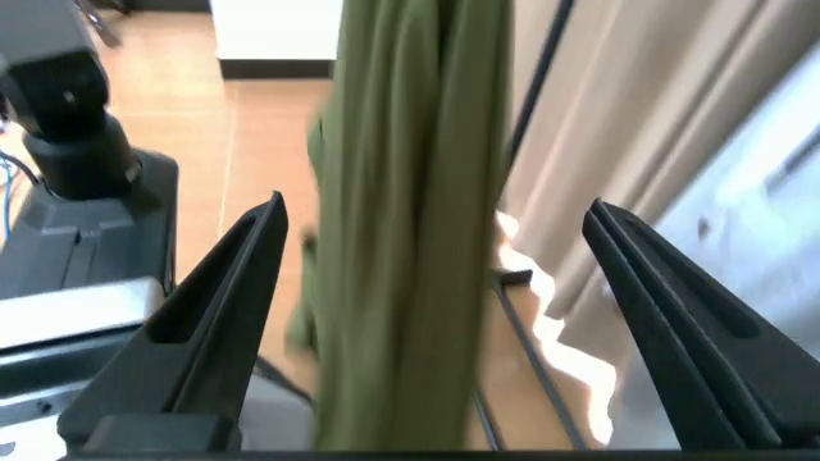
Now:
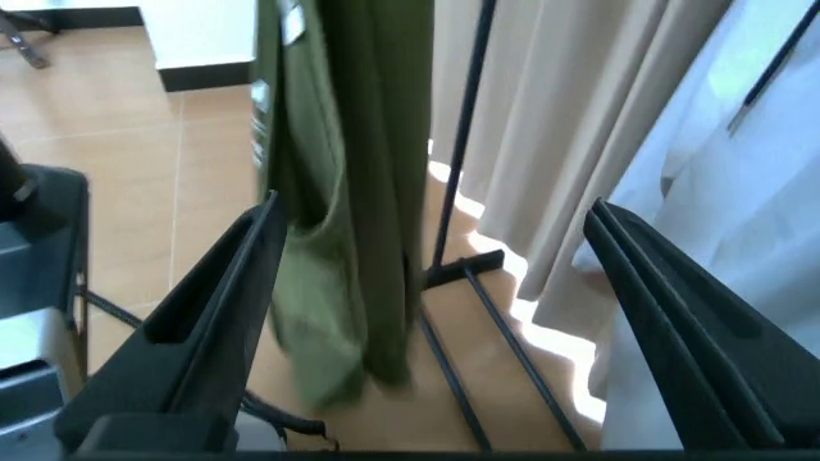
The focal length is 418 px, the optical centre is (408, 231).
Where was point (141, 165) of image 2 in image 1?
[197, 148]
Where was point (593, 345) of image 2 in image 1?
[613, 369]
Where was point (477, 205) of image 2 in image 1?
[512, 221]
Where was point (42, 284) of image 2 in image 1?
[144, 258]
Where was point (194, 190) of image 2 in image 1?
[243, 177]
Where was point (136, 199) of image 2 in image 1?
[190, 180]
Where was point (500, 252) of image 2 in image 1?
[528, 273]
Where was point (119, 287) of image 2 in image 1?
hidden
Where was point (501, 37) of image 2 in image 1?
[557, 66]
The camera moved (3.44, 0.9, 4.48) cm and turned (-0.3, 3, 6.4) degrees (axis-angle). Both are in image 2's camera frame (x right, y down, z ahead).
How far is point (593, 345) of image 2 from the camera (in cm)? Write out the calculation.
In image 1: (613, 369)
Lens distortion: small
With the camera's turn undone = (613, 369) rotated by (0.3, -3, -6.4) degrees = (600, 341)
Parallax in x = 600 - 593 = 7 px, too small to triangulate
Depth ≈ 81.3 cm
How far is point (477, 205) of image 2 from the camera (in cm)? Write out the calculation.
In image 1: (512, 221)
Lens distortion: small
With the camera's turn undone = (512, 221) rotated by (0.3, -3, -6.4) degrees = (487, 209)
Parallax in x = 487 - 477 = 10 px
Pixels from centre = 487 - 408 = 79 px
Depth = (focal length × move right - pixels from centre × move ahead) / parallax = (418 × 3.44 - 79 × 4.48) / 10 = (1437.92 - 353.92) / 10 = 1084 / 10 = 108.4 cm
